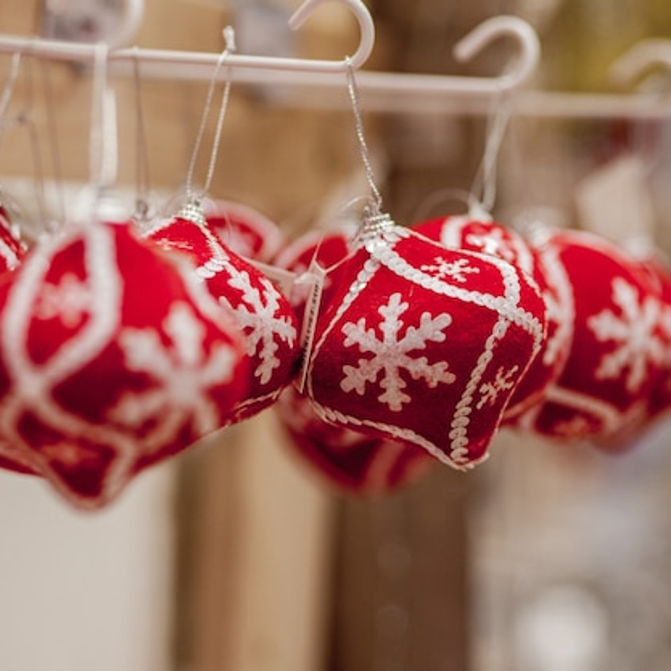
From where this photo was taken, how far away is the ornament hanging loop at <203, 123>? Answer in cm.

53.8

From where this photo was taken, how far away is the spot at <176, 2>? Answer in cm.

74.6

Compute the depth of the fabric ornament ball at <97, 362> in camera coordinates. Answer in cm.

42.5

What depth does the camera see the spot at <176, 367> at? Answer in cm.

43.1

